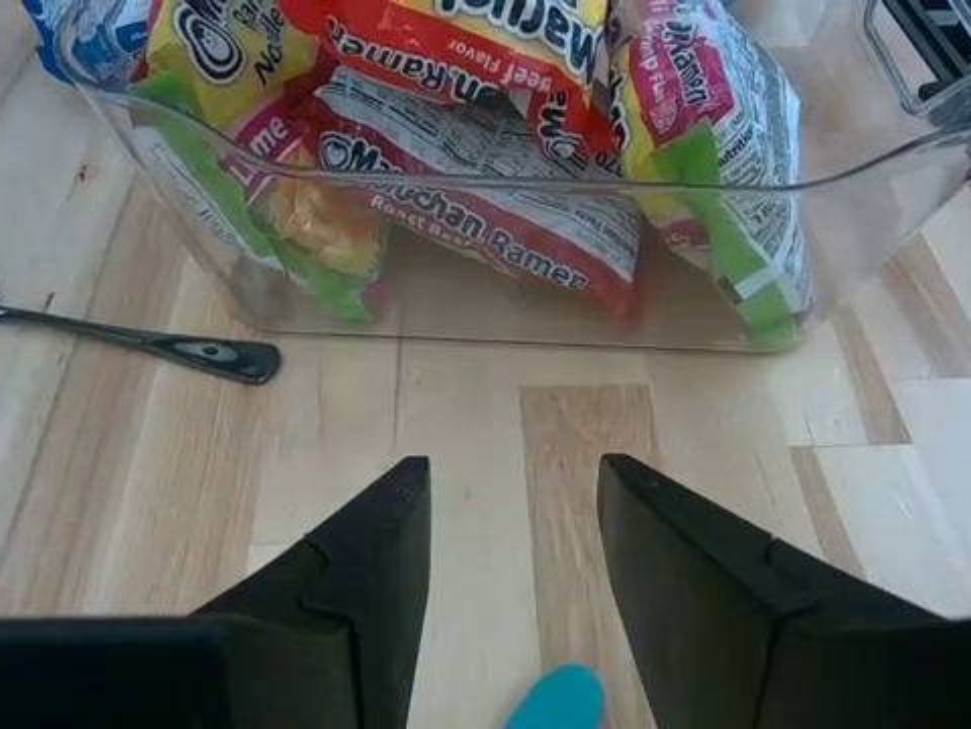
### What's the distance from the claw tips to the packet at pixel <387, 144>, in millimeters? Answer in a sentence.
The straight-line distance between the gripper tips and the packet at pixel <387, 144> is 149 mm.

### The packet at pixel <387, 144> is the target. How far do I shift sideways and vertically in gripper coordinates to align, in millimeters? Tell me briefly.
You'd move 37 mm to the left and 52 mm up.

